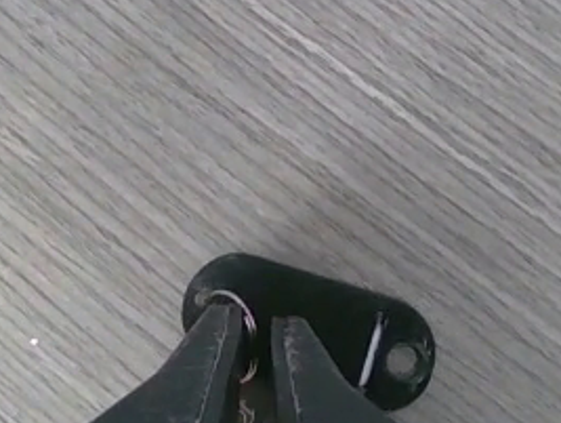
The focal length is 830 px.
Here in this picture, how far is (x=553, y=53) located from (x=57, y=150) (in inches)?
3.99

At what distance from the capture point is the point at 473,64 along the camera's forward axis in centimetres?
16.6

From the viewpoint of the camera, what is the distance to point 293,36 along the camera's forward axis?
168 millimetres

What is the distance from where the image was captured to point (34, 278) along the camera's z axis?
161 mm

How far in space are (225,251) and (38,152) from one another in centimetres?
4.3

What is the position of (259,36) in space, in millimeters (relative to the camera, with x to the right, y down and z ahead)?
(-4, -35, 169)

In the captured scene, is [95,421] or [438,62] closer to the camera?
[95,421]

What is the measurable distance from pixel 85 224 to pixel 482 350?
3.19 inches

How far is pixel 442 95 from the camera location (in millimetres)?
165

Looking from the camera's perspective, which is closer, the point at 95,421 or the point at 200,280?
the point at 95,421

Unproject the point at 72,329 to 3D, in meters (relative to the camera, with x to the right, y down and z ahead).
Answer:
(-0.041, 0.023, 0.159)

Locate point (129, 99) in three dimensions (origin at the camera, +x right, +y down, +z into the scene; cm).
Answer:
(-3.1, -2.2, 16.7)

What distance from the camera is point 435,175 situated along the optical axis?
162mm

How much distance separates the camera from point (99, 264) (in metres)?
0.161

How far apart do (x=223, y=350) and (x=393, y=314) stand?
0.129ft

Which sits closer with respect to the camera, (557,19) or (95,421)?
(95,421)

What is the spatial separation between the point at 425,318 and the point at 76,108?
0.081 meters

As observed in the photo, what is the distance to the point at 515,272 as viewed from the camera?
0.520ft

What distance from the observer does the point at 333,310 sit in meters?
0.150

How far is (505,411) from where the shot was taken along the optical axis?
154 mm

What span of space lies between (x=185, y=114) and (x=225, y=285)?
3.6 cm
